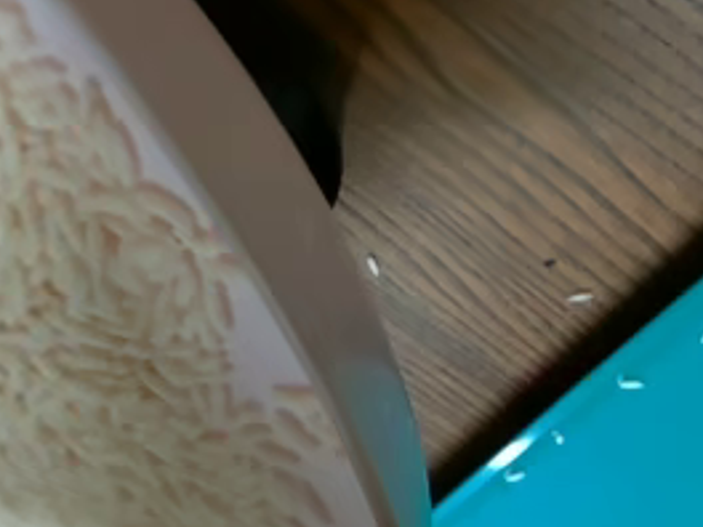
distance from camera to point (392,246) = 227 mm
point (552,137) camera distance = 202 mm
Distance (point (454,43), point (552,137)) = 32 mm
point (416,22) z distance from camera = 194 mm
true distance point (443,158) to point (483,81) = 22 mm
